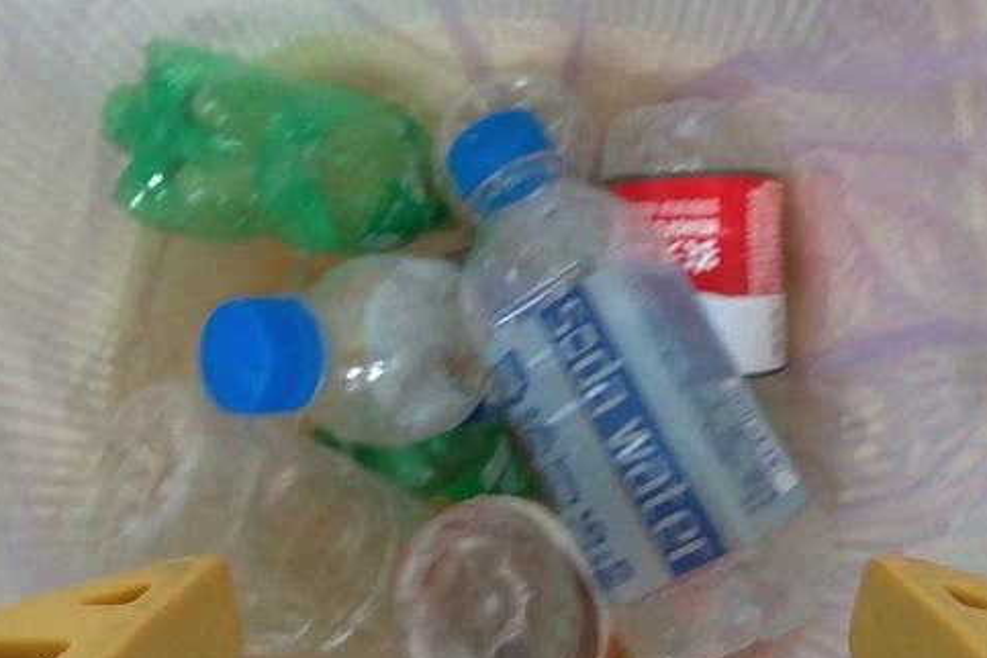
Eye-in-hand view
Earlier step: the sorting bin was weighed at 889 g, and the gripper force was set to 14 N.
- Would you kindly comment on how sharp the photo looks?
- The photo looks rather soft and slightly blurry.
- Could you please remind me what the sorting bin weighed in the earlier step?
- 889 g
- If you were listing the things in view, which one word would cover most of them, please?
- Bottles
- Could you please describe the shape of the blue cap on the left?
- Round, like a short cylinder
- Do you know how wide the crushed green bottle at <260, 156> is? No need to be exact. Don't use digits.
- Six centimetres.
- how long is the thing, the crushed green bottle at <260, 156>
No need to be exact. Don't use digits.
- Eleven centimetres.
